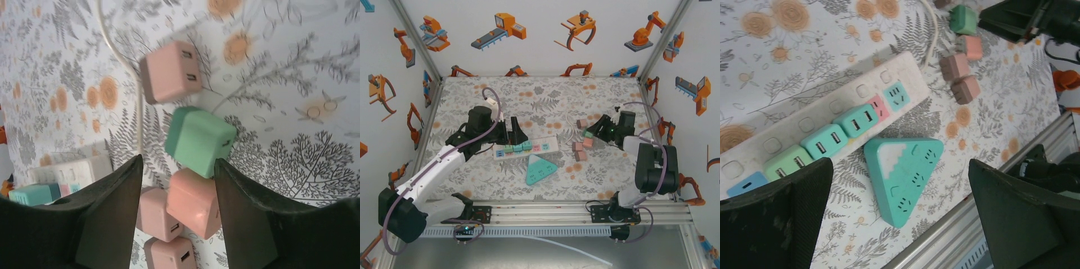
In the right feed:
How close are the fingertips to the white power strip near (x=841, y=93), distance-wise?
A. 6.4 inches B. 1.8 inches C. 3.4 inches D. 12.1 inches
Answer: A
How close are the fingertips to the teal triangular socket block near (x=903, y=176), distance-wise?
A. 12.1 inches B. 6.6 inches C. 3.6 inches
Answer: B
